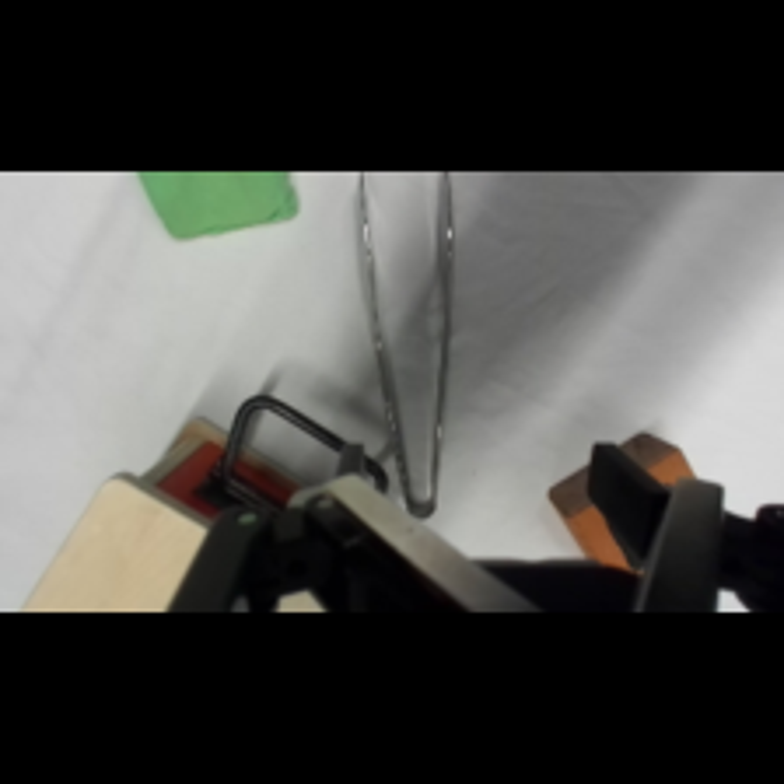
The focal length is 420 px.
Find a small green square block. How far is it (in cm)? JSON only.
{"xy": [218, 201], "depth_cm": 26.6}
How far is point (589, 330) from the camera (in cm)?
31.1
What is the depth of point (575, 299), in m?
0.306
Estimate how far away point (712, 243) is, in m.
0.303
